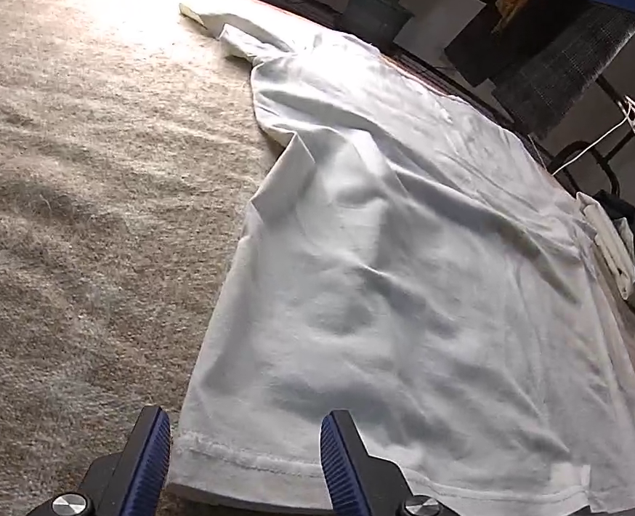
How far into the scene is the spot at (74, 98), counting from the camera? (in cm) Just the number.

21.9

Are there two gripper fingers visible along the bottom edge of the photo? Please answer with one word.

Yes

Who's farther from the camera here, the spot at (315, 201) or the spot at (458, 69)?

spot at (458, 69)

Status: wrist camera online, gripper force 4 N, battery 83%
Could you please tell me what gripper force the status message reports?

The reported gripper force is 4 N.

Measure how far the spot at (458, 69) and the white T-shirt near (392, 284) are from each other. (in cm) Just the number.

112.0

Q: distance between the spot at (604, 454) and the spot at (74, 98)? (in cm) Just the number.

40.0

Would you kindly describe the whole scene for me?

A white garment lies spread out with some wrinkles on a beige, fabric-covered surface. Two dark gripper fingers with blue ridged pads reach in from the bottom edge. Darker items and a pale cable can be seen in the background at the upper right.

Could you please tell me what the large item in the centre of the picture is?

A white T-shirt

